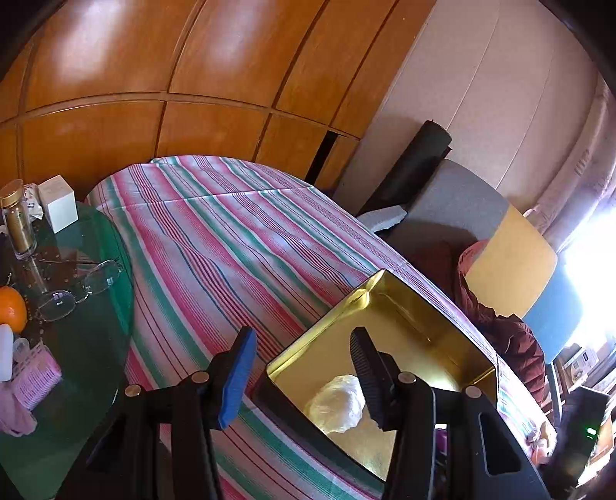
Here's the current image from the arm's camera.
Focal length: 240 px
Q1. the spot at [295, 207] or the spot at [339, 202] nearer to camera
A1. the spot at [295, 207]

Q2. How far off is the spot at [292, 413] from the spot at [295, 207]?
A2. 17.5 in

Q3. Which is closer: the spot at [462, 340], the spot at [292, 413]?
A3. the spot at [292, 413]

Q4. So how far away from us is the spot at [106, 332] in this picture?
A4. 6.8 in

